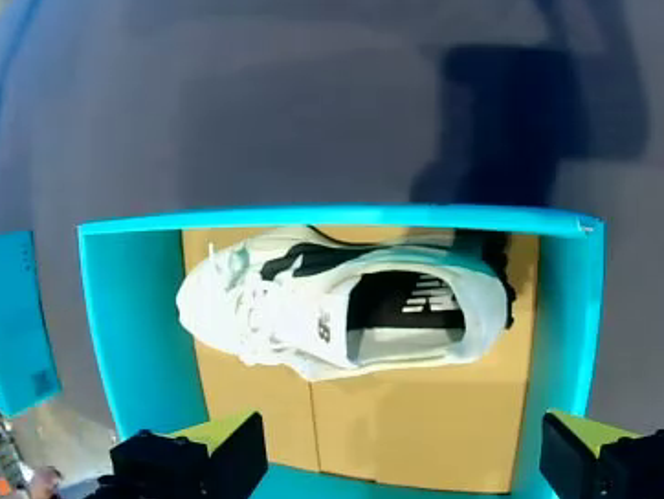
Comparing how far the spot at pixel (549, 50) and the spot at pixel (312, 459) are from the camera, the nearer is the spot at pixel (549, 50).
Measured from the camera, the spot at pixel (270, 133) is 14.3in away.
Judging by eye, the spot at pixel (472, 468) is 12.8in from the camera.
The actual distance between the spot at pixel (191, 180) and the spot at pixel (255, 386) is close to 9.1in.
Subtracting the depth of the spot at pixel (461, 4) from that of the spot at pixel (255, 386) gives 4.3in.
Going straight from the spot at pixel (549, 50) to the spot at pixel (312, 459) covers 18.7in.
